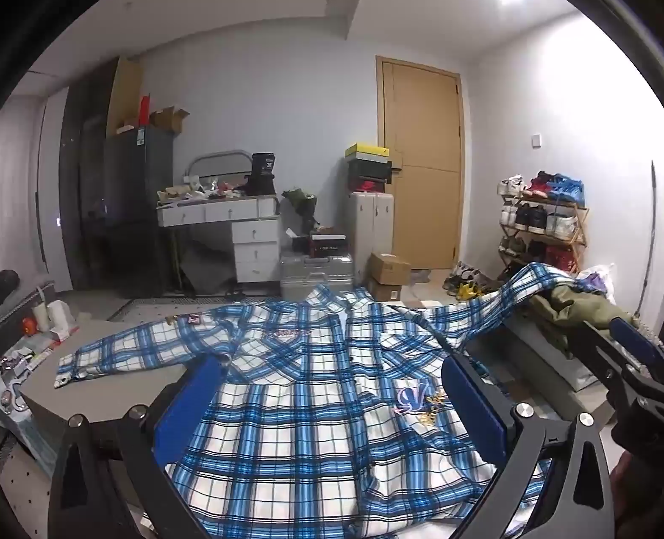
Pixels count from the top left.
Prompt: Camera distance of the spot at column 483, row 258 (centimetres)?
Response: 195

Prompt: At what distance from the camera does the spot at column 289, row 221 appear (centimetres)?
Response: 200

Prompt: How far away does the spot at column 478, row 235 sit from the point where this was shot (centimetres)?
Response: 202

